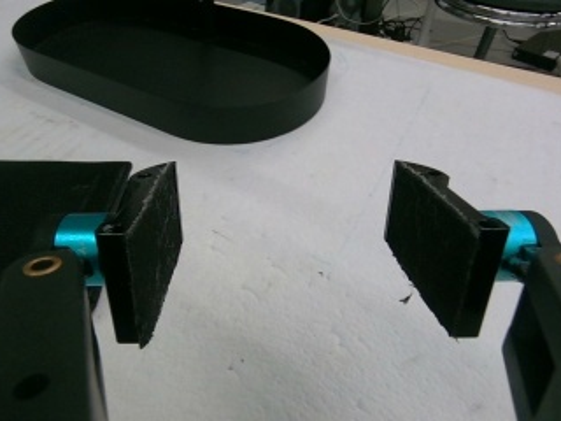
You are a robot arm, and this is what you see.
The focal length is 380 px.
quick q: the point at (130,334) farther from cam than the point at (49,99)? Return a boolean.
False
Find the real distance, not the image one, between the point at (39,283) and the point at (62,171).
6.6 in.
How far do you reckon the point at (497,221) is from the point at (312,165)?
6.8 in.
If I'm looking through this camera, how far away is the point at (39,283)?
2.5 in.
Work out how much farther the point at (312,165) lies from the camera than the point at (497,221) does.
6.6 in.
Which is closest to the camera between the point at (55,85) and the point at (62,171)?
The point at (62,171).
The point at (130,334) from the point at (49,99), distance?
11.3 in.
